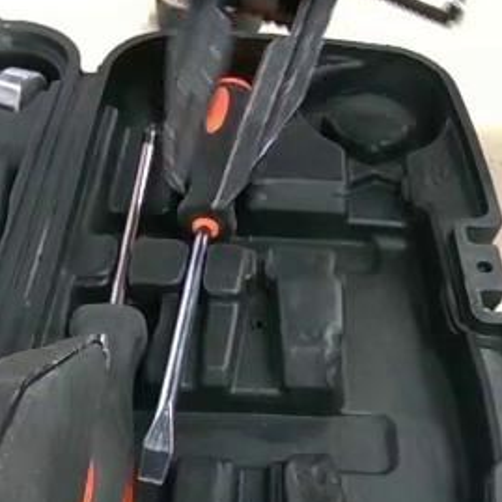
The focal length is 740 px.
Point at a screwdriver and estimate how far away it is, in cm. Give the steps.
Pixel: (208, 224)
Edge pixels: (149, 482), (238, 80)
Size in the image = √((238 − 149)² + (482 − 80)²) = 412 px
True size ≈ 12.2 cm
Depth = focal length × true size / size in the image = 740 × 12.2 / 412 = 21.9 cm
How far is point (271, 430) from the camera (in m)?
0.207
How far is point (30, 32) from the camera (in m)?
0.284
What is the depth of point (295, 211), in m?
0.248
